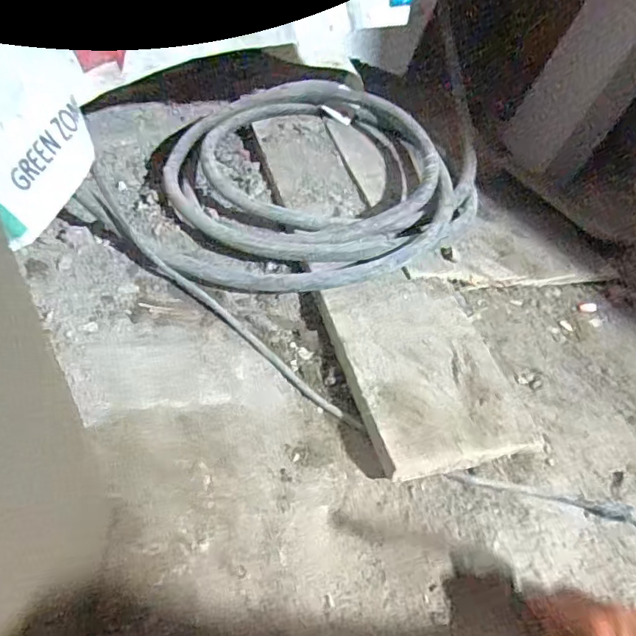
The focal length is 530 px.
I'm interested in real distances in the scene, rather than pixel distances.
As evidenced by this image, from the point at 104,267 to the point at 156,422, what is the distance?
30.4 cm

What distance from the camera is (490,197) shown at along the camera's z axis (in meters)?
0.972

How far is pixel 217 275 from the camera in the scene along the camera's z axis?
725 mm

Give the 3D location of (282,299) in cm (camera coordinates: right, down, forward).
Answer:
(-5.1, -2.6, 76.2)

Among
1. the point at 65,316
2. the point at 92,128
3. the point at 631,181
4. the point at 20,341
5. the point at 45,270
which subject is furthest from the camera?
the point at 92,128

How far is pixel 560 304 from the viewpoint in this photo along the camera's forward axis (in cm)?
81.9

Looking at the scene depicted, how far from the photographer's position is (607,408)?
0.673 meters

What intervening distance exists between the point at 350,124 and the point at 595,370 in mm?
695

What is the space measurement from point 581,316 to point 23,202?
80.1 centimetres

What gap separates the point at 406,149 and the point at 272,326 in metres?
0.544

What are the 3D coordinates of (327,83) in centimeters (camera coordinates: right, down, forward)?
(2.1, -49.2, 110.9)

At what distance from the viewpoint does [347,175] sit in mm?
959

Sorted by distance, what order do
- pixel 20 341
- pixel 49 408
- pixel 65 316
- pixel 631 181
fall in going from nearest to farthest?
pixel 20 341
pixel 49 408
pixel 65 316
pixel 631 181

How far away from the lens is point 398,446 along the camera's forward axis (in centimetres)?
55.3

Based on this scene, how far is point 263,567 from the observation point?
504mm

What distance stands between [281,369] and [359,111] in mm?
687

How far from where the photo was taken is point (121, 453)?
0.554m

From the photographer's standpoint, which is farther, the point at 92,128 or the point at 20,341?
the point at 92,128

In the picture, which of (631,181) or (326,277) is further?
(631,181)

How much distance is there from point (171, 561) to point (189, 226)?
0.536m

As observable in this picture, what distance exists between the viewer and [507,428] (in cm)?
58.6

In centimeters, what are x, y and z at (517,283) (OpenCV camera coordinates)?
(30.2, -5.3, 80.2)

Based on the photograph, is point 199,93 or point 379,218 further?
point 199,93
